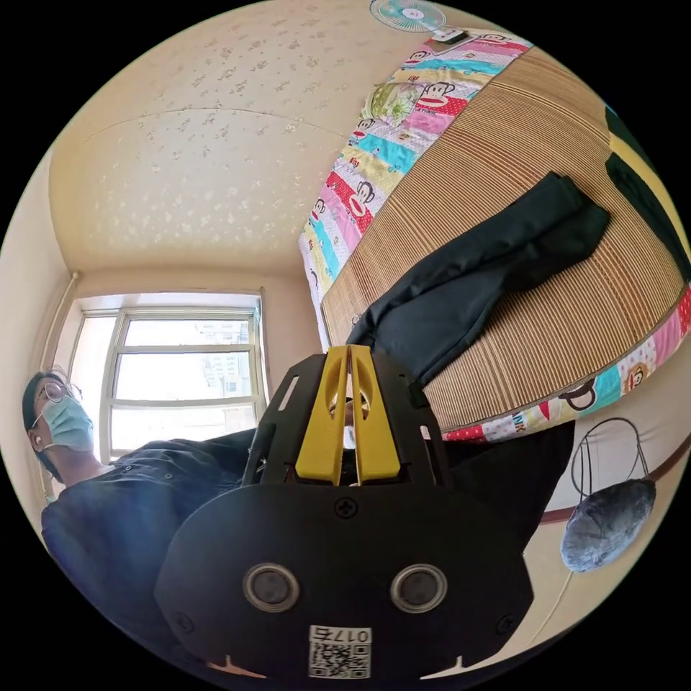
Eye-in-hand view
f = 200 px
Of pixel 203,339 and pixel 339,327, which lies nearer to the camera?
pixel 339,327
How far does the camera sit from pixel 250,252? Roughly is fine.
1683 mm
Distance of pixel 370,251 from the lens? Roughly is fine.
865 mm
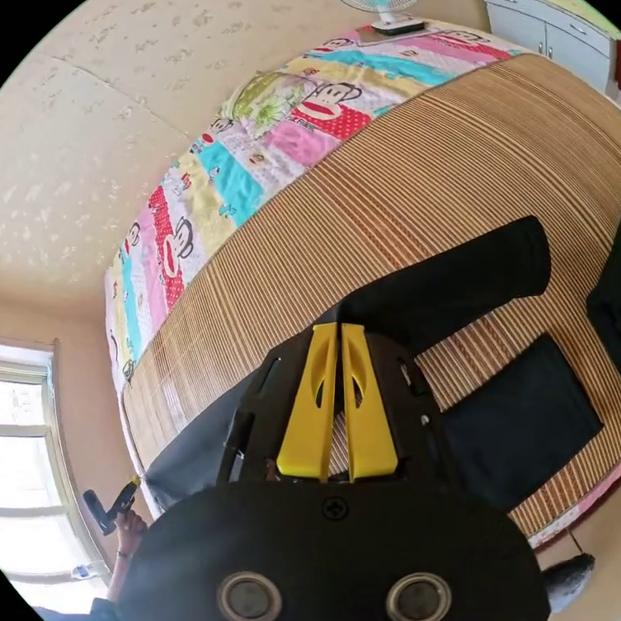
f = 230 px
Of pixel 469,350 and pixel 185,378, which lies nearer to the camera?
pixel 469,350
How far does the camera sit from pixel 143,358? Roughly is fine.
760 mm
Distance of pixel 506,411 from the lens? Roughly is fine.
231 mm
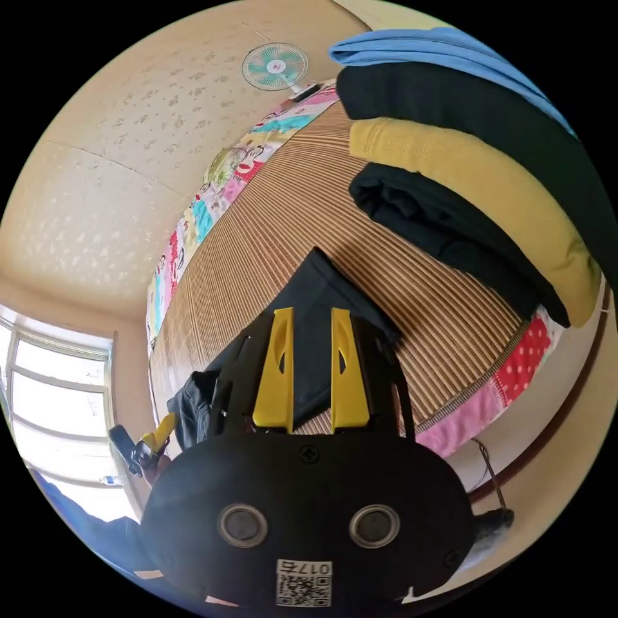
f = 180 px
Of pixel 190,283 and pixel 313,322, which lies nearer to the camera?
pixel 313,322
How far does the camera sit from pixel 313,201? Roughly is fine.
370 mm
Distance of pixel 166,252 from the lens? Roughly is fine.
1195 mm
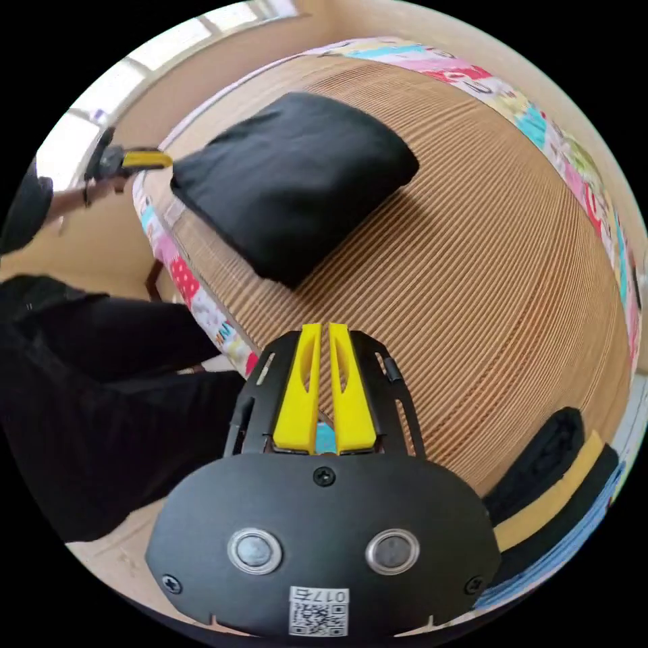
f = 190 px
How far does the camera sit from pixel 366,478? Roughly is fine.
43 mm
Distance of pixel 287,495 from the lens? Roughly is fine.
39 mm
